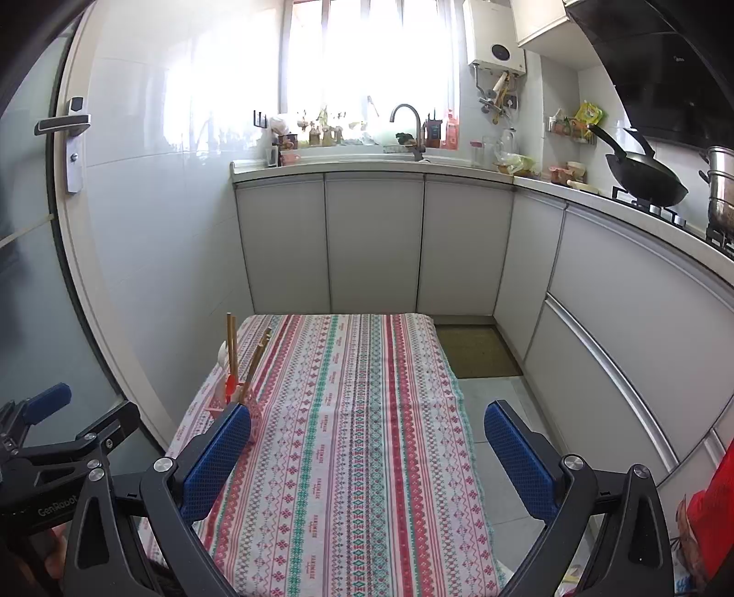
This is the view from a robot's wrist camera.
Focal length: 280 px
camera to the surface at (196, 213) distance pls
Reply in plain English.

78.5 cm, roughly.

At what distance from the camera does the surface at (254, 506) appear? Reply in plain English.

Looks like 37.0 cm.

how much further back is the surface at (267, 103) compared to the surface at (555, 325)
Reply in plain English.

Around 35.7 cm deeper.

Depth to the surface at (448, 238), please. Reply in plain English.

It's 115.0 cm away.

How far into the scene is the surface at (417, 459), counting from the camera? Reply in plain English.

Estimated at 46.1 cm.

